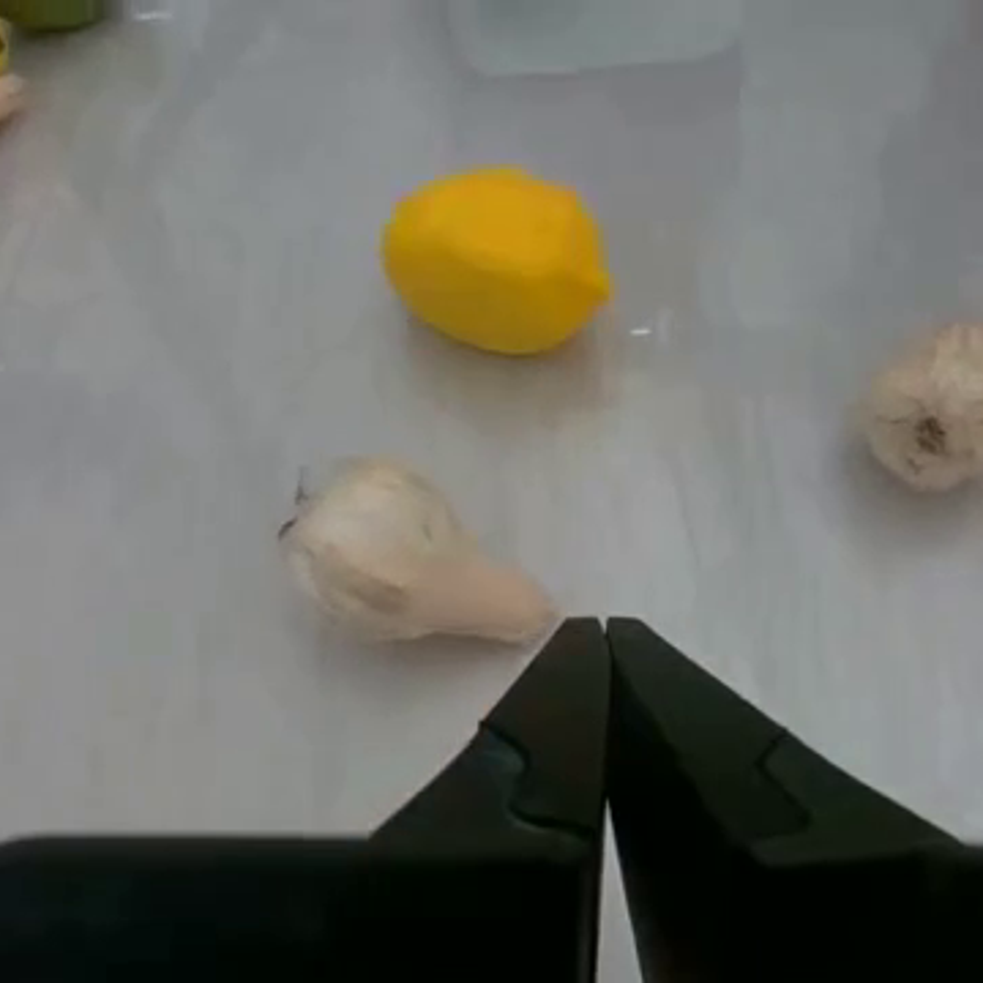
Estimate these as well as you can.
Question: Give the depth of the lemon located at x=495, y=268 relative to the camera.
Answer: Seen from the camera, the lemon located at x=495, y=268 lies at a depth of 23.9 centimetres.

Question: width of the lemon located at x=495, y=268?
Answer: The lemon located at x=495, y=268 measures 6.0 centimetres across.

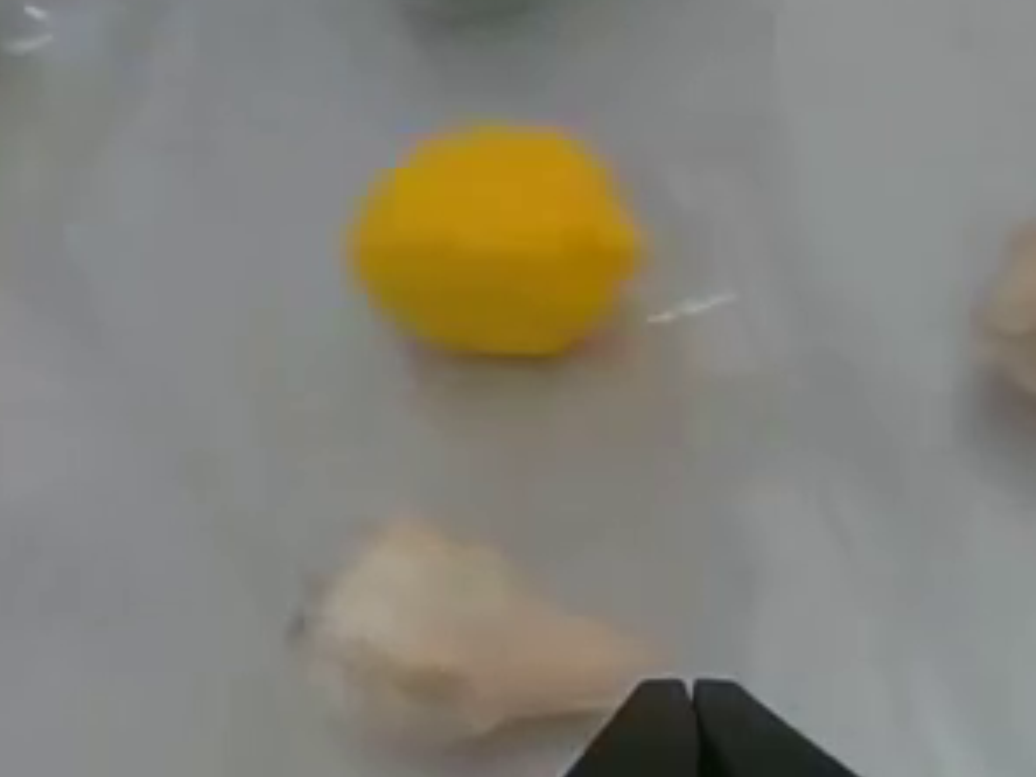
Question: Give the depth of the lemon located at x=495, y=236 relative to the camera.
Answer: Seen from the camera, the lemon located at x=495, y=236 lies at a depth of 24.1 centimetres.

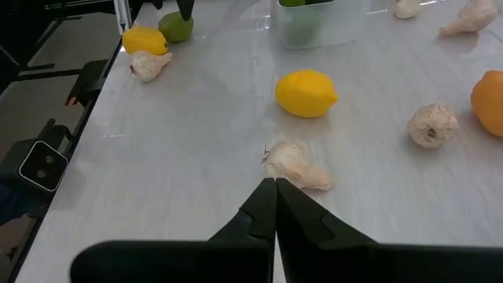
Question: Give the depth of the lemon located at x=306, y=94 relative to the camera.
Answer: Seen from the camera, the lemon located at x=306, y=94 lies at a depth of 26.8 centimetres.

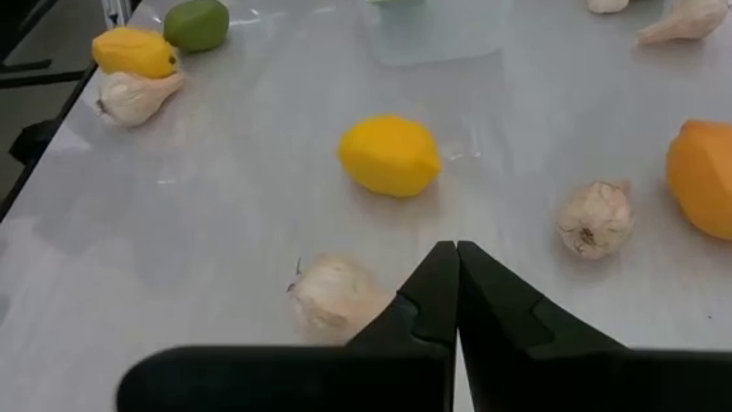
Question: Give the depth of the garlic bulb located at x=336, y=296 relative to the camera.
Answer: Seen from the camera, the garlic bulb located at x=336, y=296 lies at a depth of 20.5 centimetres.

